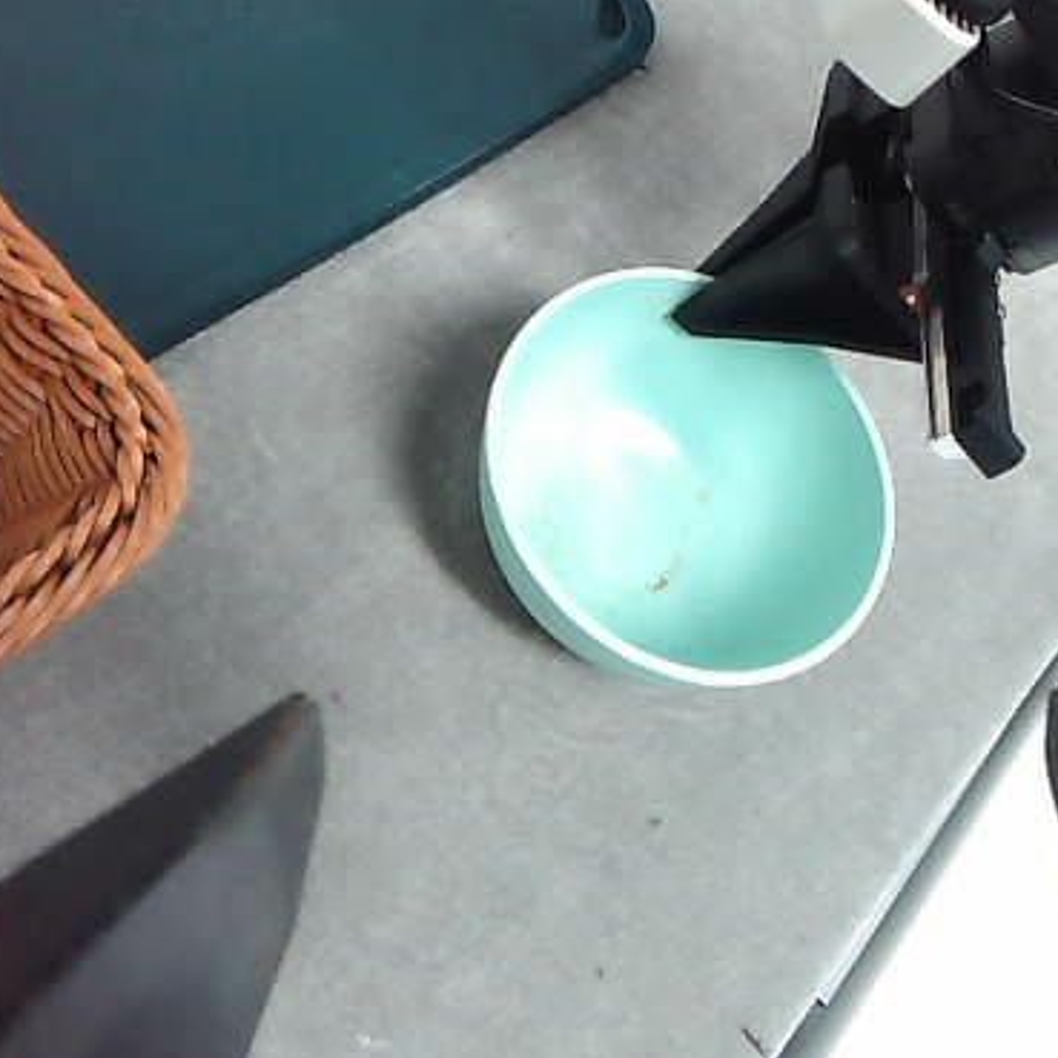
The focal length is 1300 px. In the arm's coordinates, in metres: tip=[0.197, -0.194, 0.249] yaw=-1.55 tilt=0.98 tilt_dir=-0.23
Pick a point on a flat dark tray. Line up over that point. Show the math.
Flat dark tray: pixel (213, 24)
Going straight down, the gripper lands at: (345, 1049)
Offset right in the image ≈ -0.085 m
Offset up in the image ≈ 0.285 m
Image right, in the arm's axes = (cos(yaw), sin(yaw)) = (cos(-1.55), sin(-1.55)) = (0.021, -1.000)
Image up, in the arm's axes = (-sin(yaw), cos(yaw)) = (1.000, 0.021)
Move = offset right * image right + offset up * image up = -0.085 * (0.021, -1.000) + 0.285 * (1.000, 0.021) = (0.283, 0.091) m
Target = tip + move = (0.197, -0.194) + (0.283, 0.091) = (0.480, -0.103) m
Length of the move = sqrt(0.283^2 + 0.091^2) = 0.297 m
Already lined up (within 0.02 m)? 0.297 >= 0.02, so no
